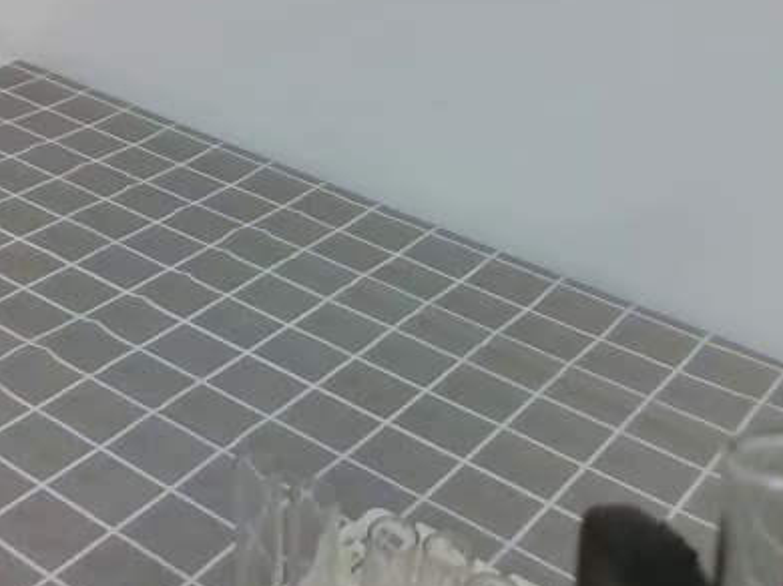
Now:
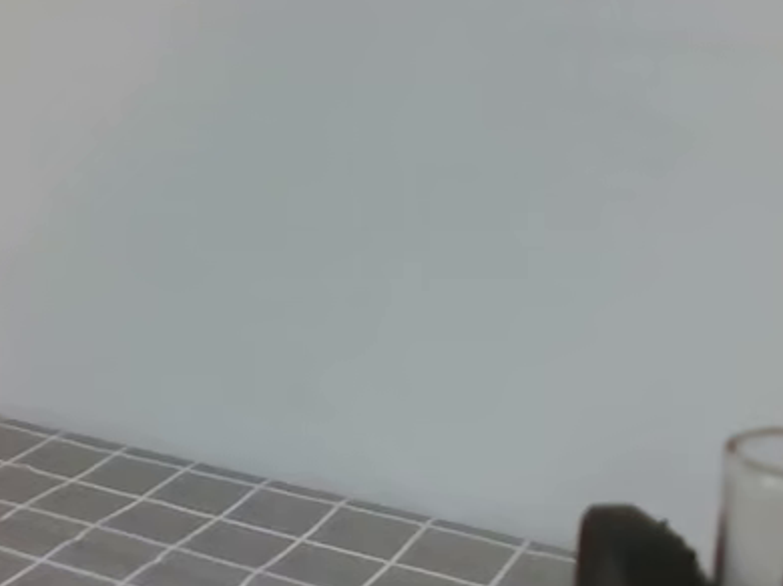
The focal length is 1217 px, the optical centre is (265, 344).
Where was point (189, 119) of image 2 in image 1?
out of view
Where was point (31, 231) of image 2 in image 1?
[325, 12]
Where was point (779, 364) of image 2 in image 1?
out of view
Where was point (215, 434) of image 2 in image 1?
[457, 207]
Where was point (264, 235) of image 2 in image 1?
[537, 55]
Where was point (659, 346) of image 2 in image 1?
out of view
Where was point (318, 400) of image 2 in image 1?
[554, 197]
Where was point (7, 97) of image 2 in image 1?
out of view
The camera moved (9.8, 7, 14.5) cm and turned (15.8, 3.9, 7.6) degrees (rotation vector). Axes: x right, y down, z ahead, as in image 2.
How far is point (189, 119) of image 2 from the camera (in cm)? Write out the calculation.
Same point in image 1: out of view, so can't triangulate
Depth by eye ~ 59.6 cm
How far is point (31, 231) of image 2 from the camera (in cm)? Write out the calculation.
Same point in image 1: (325, 12)
Lens distortion: small
Without the rotation = (325, 12) rotated by (-15.8, -3.9, -7.6) degrees = (220, 355)
Parallax in x = 220 - 31 = 189 px
Pixels from centre = 220 - 265 = -45 px
Depth = (focal length * move right - pixels from centre * move ahead) / parallax = (1217 * 9.8 - (-45) * 14.5) / 189 = (11926.6 - (-652.5)) / 189 = 12579.1 / 189 = 66.6 cm
